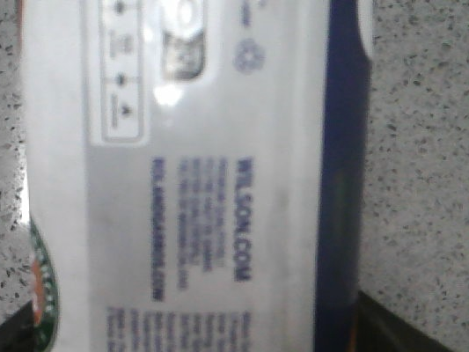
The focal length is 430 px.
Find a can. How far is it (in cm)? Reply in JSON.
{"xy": [195, 127], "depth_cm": 6.5}
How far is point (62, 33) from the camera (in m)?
0.064
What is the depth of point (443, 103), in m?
0.174
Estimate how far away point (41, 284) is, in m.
0.073
